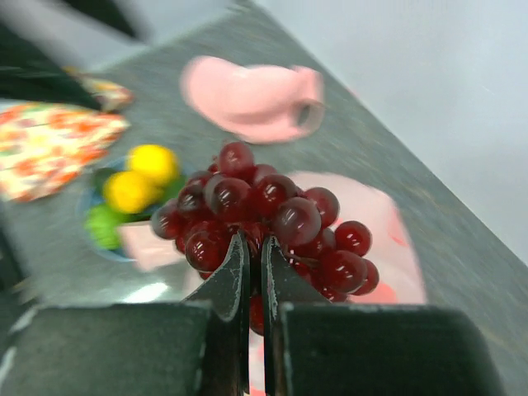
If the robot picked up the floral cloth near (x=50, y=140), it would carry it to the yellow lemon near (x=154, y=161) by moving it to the right in the frame.
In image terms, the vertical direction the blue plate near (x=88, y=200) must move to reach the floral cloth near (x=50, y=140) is up.
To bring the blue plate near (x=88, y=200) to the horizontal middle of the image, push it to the right.
